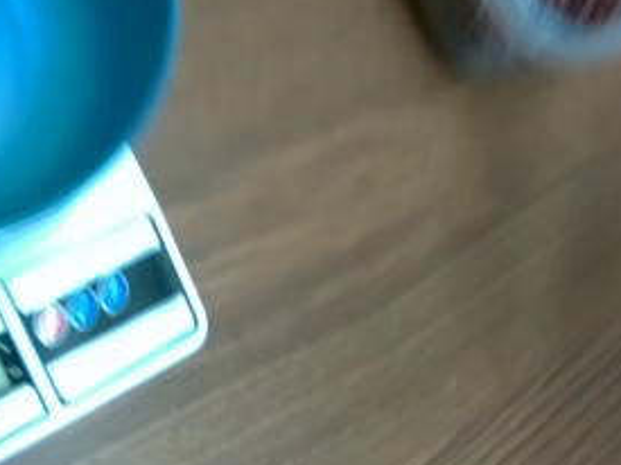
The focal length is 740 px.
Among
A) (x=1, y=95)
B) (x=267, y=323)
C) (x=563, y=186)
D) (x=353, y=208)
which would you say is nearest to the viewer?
(x=1, y=95)

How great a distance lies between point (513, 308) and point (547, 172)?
0.086m

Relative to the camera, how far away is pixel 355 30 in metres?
0.404

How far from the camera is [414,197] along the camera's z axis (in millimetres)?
401

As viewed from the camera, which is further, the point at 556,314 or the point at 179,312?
the point at 556,314

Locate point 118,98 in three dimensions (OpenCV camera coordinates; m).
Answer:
(-0.062, -0.044, 0.236)

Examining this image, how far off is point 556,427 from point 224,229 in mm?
216

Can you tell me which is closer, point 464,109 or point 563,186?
point 464,109

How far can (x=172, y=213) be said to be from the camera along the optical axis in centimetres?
32.8

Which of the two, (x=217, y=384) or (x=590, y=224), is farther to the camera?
(x=590, y=224)

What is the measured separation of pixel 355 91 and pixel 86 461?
22.9 centimetres

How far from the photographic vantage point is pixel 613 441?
1.436ft

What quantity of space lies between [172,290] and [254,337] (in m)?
0.052

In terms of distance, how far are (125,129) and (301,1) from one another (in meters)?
0.197

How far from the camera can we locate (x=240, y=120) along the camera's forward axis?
356 mm

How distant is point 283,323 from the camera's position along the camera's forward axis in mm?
345

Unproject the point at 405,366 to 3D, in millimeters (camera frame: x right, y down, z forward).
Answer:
(46, 67, 376)

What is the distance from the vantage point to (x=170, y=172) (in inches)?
13.05

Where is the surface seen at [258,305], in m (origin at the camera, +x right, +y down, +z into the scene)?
(-0.025, 0.034, 0.340)

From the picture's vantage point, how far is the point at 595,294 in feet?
1.489

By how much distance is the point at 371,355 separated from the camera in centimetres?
36.7

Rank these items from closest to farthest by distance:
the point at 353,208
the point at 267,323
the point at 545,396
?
the point at 267,323, the point at 353,208, the point at 545,396

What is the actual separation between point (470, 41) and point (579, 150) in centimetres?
11.3
